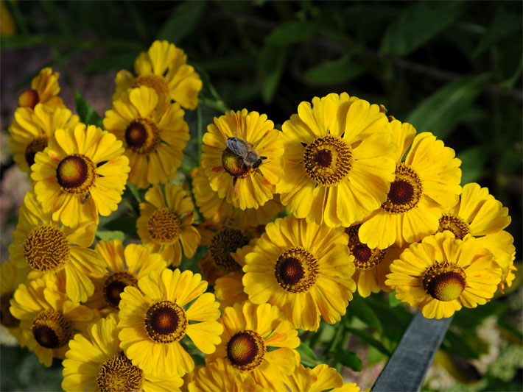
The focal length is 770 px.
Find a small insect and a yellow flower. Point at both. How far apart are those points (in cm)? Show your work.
Small insect: at (245, 152), depth ≈ 27.5 cm
Yellow flower: at (336, 160), depth ≈ 28.1 cm
Difference in the image plane ≈ 3.3 cm
Depth difference = 28.1 - 27.5 = 0.6 cm
Distance = √(difference in the image plane² + depth difference²) = √(3.3² + 0.6²) = 3.4 cm
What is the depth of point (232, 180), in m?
0.29
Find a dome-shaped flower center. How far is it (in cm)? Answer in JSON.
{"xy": [328, 160], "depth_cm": 27.8}
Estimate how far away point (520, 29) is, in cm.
42.5
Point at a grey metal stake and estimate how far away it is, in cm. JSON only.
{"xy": [412, 355], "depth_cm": 32.0}
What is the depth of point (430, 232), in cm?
28.3
